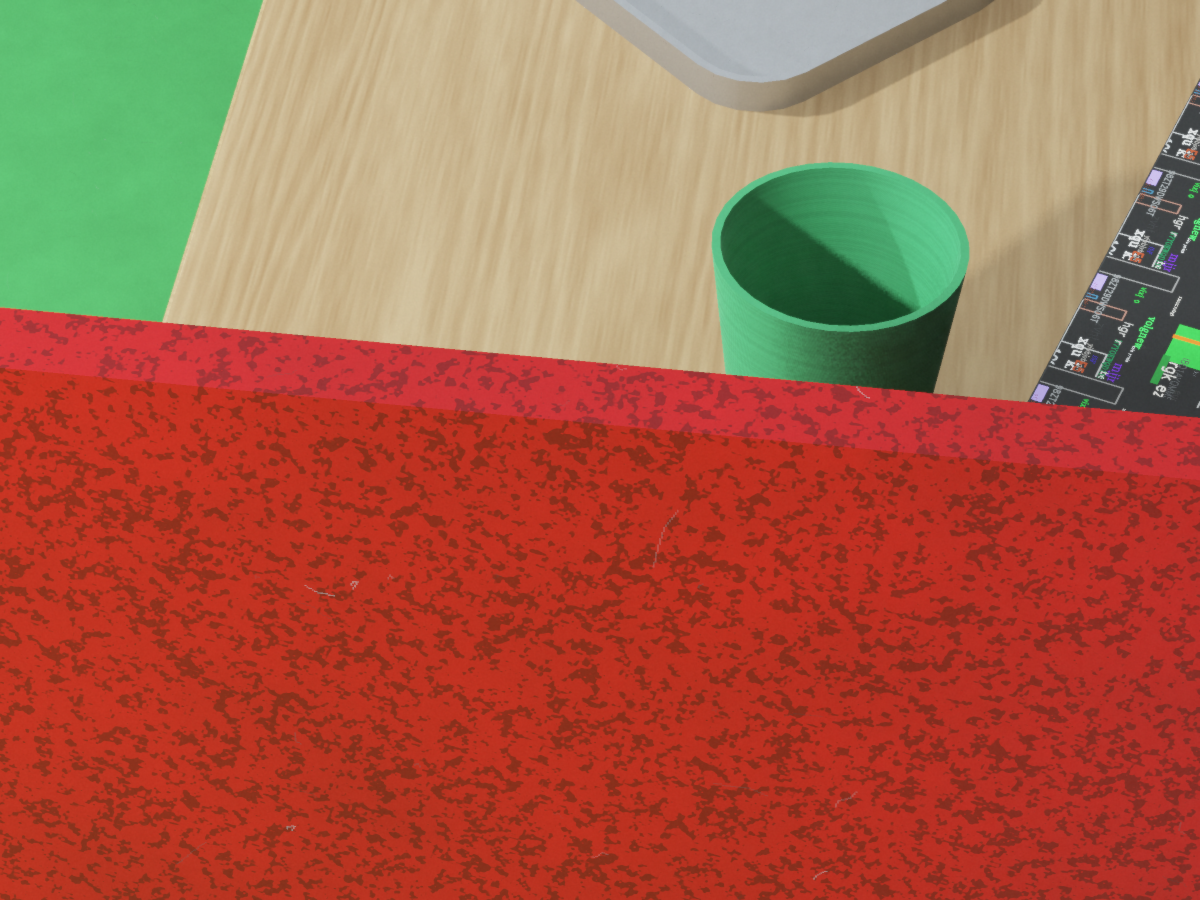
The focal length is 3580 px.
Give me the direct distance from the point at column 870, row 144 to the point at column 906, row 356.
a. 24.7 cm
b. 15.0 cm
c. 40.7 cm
a. 24.7 cm
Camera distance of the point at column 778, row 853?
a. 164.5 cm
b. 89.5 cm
b. 89.5 cm
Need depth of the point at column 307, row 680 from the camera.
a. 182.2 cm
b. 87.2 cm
b. 87.2 cm
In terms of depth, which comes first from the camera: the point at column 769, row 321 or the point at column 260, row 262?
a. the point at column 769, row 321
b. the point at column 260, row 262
a. the point at column 769, row 321
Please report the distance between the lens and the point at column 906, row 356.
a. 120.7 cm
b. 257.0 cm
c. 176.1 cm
a. 120.7 cm
